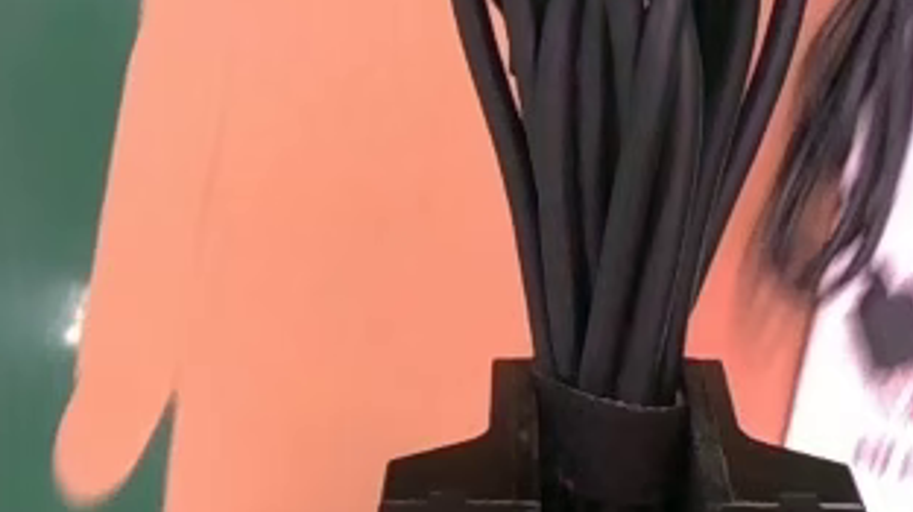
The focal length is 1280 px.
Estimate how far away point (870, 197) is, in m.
0.289
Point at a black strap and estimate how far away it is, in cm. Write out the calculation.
Position in the image: (615, 446)
Edge pixels: (595, 498), (614, 403)
Apparent size = √((614 − 595)² + (498 − 403)²) = 97 px
Physical size ≈ 1.2 cm
Distance = focal length × physical size ÷ apparent size = 1280 × 1.2 ÷ 97 = 15.8 cm
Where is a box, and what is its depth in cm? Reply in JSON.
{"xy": [305, 308], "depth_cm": 39.3}
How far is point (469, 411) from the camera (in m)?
0.351
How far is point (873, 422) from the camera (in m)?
0.290
